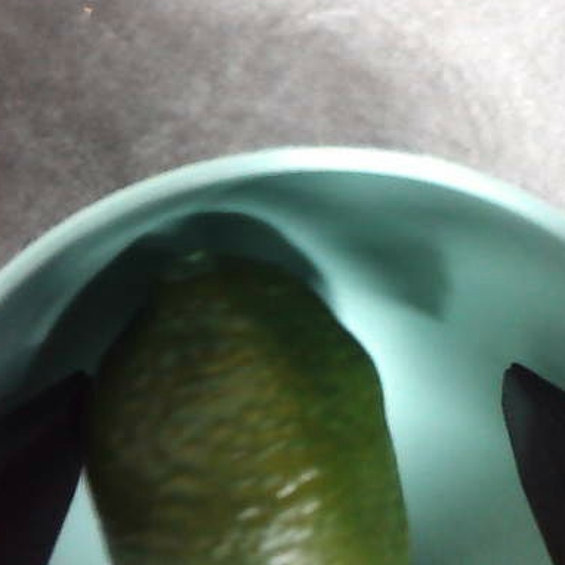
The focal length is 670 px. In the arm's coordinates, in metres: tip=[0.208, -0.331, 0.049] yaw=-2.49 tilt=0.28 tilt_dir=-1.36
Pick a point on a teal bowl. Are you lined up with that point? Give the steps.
Teal bowl: at (459, 280)
Spot straight below the gripper: (306, 387)
Offset right in the image ≈ 0.031 m
Offset up in the image ≈ 0.018 m
Image right, in the arm's axes = (cos(yaw), sin(yaw)) = (cos(-2.49), sin(-2.49)) = (-0.795, -0.606)
Image up, in the arm's axes = (-sin(yaw), cos(yaw)) = (0.606, -0.795)
Move = offset right · image right + offset up · image up = 0.031 · (-0.795, -0.606) + 0.018 · (0.606, -0.795) = (-0.014, -0.033) m
Goal = tip + move = (0.208, -0.331) + (-0.014, -0.033) = (0.194, -0.364) m
Distance to move = √((-0.014)² + (-0.033)²) = 0.036 m
Lined up (within 0.02 m)? 0.036 ≥ 0.02, so no
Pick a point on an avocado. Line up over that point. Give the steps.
Avocado: at (241, 457)
Spot straight below the gripper: (306, 387)
Offset right in the image ≈ -0.013 m
Offset up in the image ≈ 0.003 m
Image right, in the arm's axes = (cos(yaw), sin(yaw)) = (cos(-2.49), sin(-2.49)) = (-0.795, -0.606)
Image up, in the arm's axes = (-sin(yaw), cos(yaw)) = (0.606, -0.795)
Move = offset right · image right + offset up · image up = -0.013 · (-0.795, -0.606) + 0.003 · (0.606, -0.795) = (0.012, 0.005) m
Goal = tip + move = (0.208, -0.331) + (0.012, 0.005) = (0.220, -0.326) m
Distance to move = √(0.012² + 0.005²) = 0.013 m
Lined up before the move (within 0.02 m)? 0.013 < 0.02, so yes
